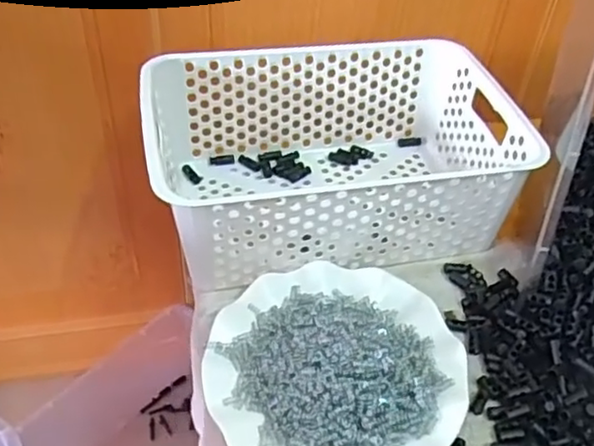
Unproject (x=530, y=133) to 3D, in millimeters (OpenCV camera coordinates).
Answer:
(192, -74, 514)

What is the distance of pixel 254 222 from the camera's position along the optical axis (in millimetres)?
462

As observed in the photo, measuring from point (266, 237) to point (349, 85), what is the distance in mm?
215

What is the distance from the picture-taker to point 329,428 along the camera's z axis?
40.9 cm

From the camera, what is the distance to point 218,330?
0.47 m

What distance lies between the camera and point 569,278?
477 millimetres

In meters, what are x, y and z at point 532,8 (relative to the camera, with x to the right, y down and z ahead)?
(0.273, -0.248, 0.721)

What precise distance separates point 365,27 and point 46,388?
70.6 centimetres

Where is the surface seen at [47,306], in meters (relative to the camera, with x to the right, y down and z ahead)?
(-0.347, 0.117, 0.897)

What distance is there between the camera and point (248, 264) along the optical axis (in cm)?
50.1

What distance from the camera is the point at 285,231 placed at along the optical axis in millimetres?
480

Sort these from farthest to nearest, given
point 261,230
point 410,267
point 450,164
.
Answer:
point 450,164 > point 410,267 > point 261,230

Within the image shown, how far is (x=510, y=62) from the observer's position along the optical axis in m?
0.76

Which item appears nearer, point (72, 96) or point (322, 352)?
point (322, 352)

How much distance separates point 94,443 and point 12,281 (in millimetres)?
266

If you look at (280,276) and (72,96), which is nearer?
(280,276)

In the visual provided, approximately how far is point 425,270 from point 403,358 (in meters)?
0.13

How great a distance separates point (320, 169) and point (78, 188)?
13.83 inches

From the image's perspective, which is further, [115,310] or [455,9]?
[115,310]

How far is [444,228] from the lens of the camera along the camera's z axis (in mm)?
522

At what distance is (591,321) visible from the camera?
46.7 cm

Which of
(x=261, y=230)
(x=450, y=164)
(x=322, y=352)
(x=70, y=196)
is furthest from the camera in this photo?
(x=70, y=196)

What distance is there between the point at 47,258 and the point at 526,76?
665 millimetres
